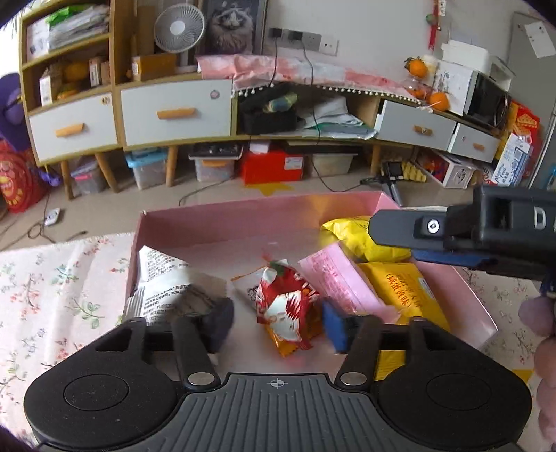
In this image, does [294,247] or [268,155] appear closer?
[294,247]

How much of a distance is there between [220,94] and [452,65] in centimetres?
112.6

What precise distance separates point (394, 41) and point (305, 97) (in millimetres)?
630

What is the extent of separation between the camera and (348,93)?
2.910ft

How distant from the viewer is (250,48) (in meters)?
0.813

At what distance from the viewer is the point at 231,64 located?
667 mm

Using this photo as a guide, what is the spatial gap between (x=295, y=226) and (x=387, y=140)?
34.50 inches

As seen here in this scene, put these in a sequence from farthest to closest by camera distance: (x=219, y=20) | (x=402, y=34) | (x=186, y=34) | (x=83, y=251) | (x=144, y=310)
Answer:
1. (x=402, y=34)
2. (x=219, y=20)
3. (x=186, y=34)
4. (x=83, y=251)
5. (x=144, y=310)

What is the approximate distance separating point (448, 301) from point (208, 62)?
0.859 metres

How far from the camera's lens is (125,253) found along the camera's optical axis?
22.5cm

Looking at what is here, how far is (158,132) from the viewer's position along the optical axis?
72.5cm

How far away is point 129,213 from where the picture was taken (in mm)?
770

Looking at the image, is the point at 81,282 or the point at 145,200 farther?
the point at 145,200

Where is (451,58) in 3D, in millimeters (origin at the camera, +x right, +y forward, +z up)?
(876, 849, 925)

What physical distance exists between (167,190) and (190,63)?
1.595 feet

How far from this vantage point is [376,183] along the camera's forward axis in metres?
1.041

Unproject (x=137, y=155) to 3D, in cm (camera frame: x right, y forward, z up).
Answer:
(-50.7, 80.2, 30.8)

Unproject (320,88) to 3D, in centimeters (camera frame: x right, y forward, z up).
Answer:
(14.3, 77.5, 52.5)

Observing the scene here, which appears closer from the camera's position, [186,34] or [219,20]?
[186,34]

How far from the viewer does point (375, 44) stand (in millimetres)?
887

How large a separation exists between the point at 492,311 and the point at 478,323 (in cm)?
9.1

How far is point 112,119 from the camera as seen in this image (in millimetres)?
640

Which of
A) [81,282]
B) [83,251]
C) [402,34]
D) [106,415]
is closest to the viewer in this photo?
[106,415]
